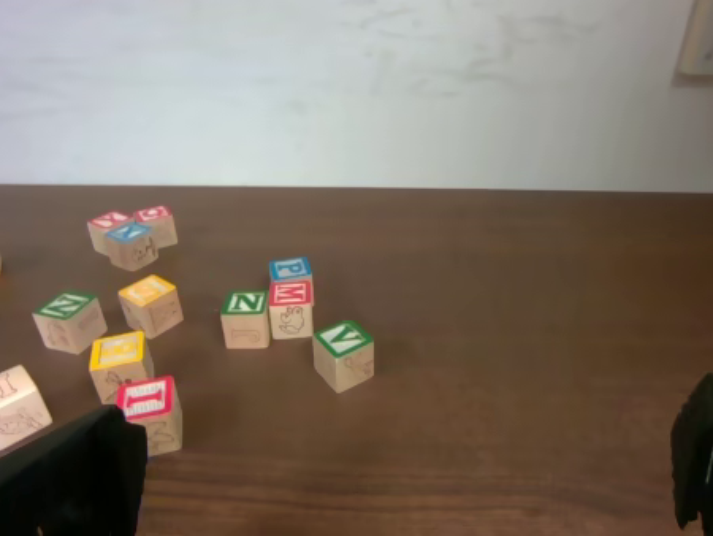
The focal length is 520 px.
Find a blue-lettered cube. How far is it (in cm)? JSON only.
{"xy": [130, 248], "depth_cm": 44.7}
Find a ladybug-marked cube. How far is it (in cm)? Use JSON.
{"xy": [67, 319], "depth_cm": 34.8}
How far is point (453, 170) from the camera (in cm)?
62.1
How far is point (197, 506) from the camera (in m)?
0.261
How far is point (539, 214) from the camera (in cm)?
57.4
